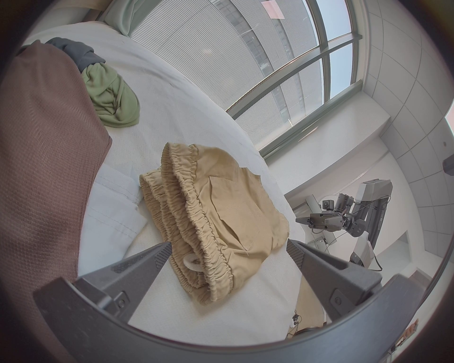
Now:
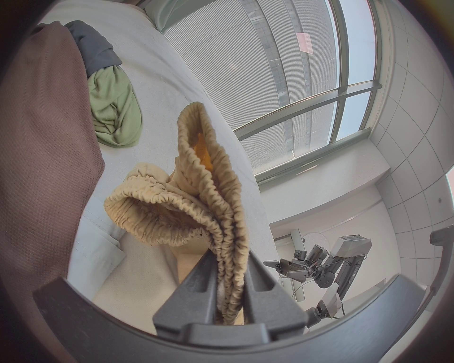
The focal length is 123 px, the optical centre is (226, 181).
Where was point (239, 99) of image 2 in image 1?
[223, 79]
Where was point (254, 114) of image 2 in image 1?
[242, 90]
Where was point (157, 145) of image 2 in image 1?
[157, 123]
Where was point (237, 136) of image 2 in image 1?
[231, 115]
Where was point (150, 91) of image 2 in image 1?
[137, 82]
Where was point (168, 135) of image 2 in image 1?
[165, 115]
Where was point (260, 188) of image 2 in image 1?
[267, 162]
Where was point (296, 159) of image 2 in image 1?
[294, 126]
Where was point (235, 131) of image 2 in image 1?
[227, 111]
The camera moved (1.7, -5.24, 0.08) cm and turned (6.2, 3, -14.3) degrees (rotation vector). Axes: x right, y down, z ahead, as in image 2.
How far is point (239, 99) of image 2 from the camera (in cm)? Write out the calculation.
Match in image 1: (223, 79)
Lens distortion: too large to triangulate
Estimated depth ≈ 114.8 cm
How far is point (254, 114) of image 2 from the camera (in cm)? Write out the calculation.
Match in image 1: (242, 90)
Lens distortion: too large to triangulate
Estimated depth ≈ 133.9 cm
